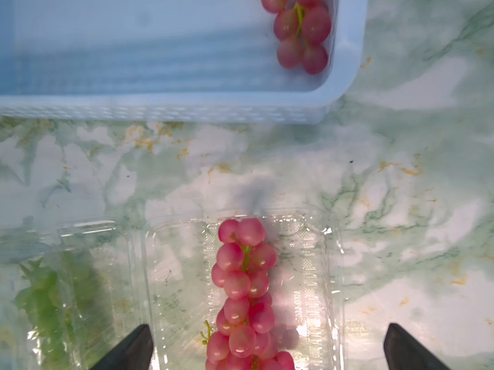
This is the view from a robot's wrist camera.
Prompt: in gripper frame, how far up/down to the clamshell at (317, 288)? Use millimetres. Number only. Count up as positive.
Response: -55

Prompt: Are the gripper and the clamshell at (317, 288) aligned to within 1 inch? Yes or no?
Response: No.

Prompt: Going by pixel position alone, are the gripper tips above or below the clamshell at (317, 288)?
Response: Below.

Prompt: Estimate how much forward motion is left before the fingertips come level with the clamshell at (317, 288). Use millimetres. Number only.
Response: 79

